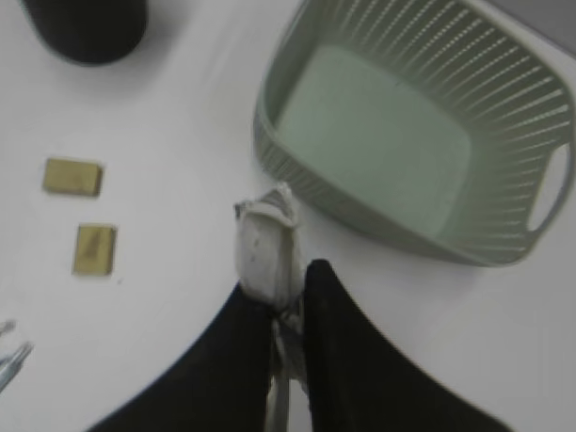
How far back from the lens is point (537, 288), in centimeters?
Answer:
40 cm
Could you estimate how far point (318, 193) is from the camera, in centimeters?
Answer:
30 cm
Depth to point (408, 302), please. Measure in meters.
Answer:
0.36 m
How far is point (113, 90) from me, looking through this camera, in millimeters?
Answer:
322 mm
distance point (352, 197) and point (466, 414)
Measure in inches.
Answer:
8 in
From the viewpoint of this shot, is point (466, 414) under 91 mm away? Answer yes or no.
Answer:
yes
